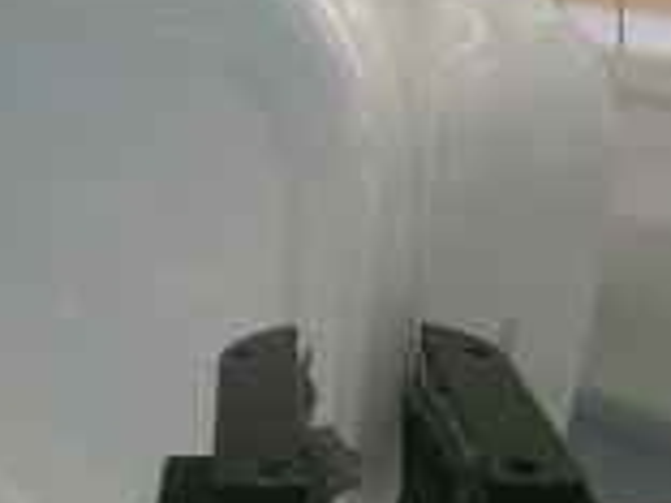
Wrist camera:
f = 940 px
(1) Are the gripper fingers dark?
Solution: Yes, the gripper fingers are dark.
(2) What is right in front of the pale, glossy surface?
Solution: Two dark gripper fingers.
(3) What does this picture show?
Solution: A close-up of a gripper's two jaws in front of a smooth, whitish object with rounded edges.
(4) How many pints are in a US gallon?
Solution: 8 pints
(5) Report the point-to-point distance between the spot at pixel (x=621, y=230) and the point near (x=182, y=204). Round it. Spell it out.
Solution: Twenty-one centimetres.
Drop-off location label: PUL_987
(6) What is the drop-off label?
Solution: PUL_987
